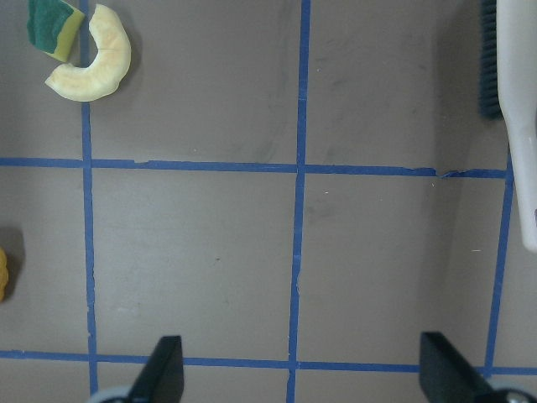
If I wanted my jaws lined up with the brush handle at (515, 14), how far would I slide sideways? No need to be exact.

The off-center distance of the brush handle at (515, 14) from the gripper centerline is 22 cm to the right.

Along the approach direction, how far is the brush handle at (515, 14) past the fingertips? No need to be exact.

To be level with the brush handle at (515, 14), the gripper must still advance 23 cm.

